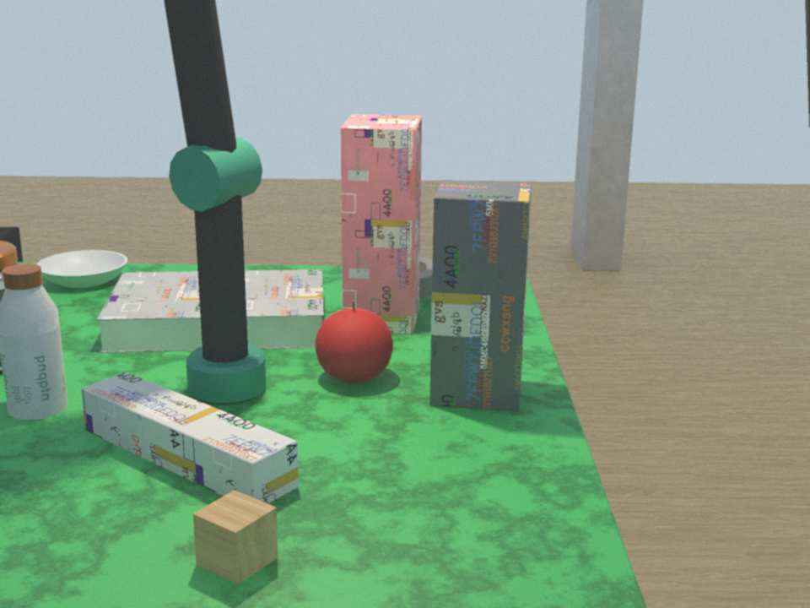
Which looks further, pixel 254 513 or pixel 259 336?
pixel 259 336

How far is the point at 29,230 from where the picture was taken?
441.5 centimetres

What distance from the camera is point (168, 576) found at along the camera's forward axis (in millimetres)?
653

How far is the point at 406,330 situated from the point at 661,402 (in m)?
1.929

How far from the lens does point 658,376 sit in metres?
3.008

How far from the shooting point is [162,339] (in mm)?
1003

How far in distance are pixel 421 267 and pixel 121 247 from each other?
3.210 meters

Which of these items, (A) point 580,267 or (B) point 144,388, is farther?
(A) point 580,267

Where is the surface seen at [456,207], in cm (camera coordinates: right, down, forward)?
(4.2, -7.8, 83.4)

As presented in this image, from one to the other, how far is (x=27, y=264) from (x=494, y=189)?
0.391m

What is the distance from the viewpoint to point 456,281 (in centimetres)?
85.4

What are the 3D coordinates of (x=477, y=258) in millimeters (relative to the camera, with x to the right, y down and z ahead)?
(60, -37, 846)

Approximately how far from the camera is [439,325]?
869mm

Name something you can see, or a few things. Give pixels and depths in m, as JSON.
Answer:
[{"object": "book", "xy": [175, 311], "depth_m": 1.013}]

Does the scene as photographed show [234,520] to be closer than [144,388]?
Yes

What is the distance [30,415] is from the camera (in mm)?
860

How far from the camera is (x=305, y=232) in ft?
14.552

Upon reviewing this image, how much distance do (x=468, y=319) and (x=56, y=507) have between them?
35.2cm
